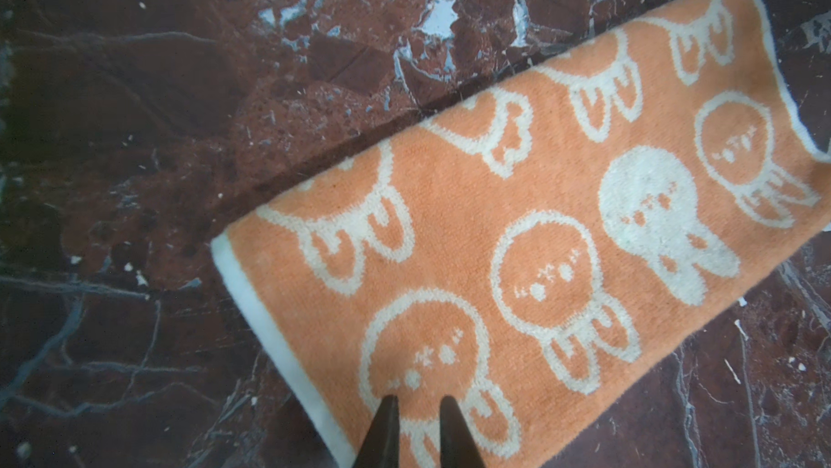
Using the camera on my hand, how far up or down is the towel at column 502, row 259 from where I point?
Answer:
Approximately 2.7 centimeters up.
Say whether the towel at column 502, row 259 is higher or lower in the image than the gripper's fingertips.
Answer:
In the image, the towel at column 502, row 259 appears higher than the gripper's fingertips.
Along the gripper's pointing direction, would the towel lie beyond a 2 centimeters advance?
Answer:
Yes.
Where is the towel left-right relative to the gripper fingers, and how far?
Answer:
About 3.3 centimeters right, I think.
